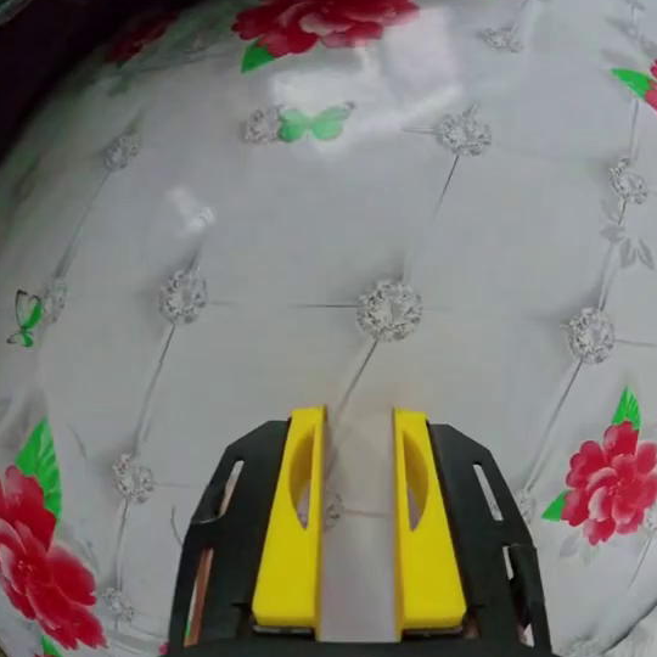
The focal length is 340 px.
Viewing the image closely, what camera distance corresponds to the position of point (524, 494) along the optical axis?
13.1 centimetres

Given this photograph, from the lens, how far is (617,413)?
0.424ft

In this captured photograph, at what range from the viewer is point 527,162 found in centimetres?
15.3

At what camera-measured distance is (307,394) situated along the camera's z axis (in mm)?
146

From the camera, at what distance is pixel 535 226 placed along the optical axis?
144 mm

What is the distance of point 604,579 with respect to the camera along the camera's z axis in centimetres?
11.5

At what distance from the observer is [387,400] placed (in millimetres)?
142

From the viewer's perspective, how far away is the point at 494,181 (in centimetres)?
14.7
